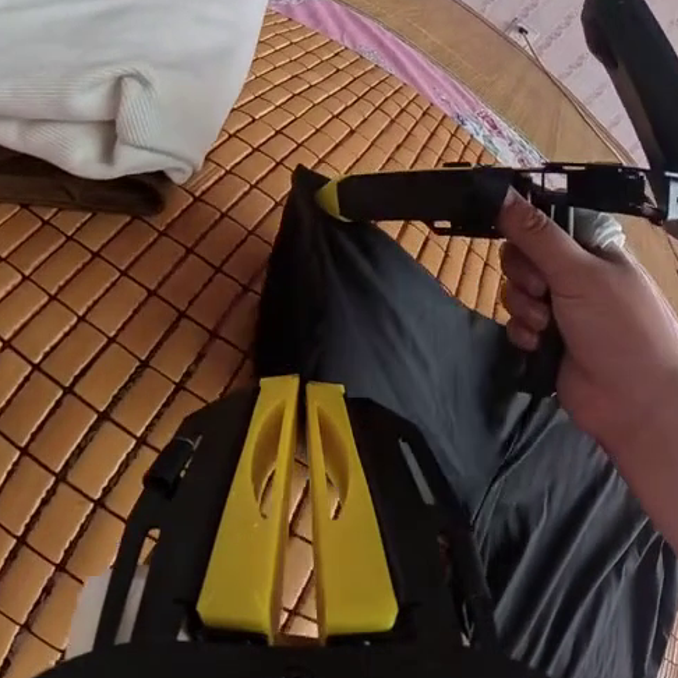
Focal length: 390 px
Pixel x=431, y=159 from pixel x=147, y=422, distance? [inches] 16.6 inches.
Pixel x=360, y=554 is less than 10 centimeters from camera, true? Yes.
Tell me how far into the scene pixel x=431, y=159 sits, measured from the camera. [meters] 0.447 meters.
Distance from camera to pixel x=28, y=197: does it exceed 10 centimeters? Yes.
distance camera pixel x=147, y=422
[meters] 0.207 meters.
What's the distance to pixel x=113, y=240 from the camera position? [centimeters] 23.9 centimeters.
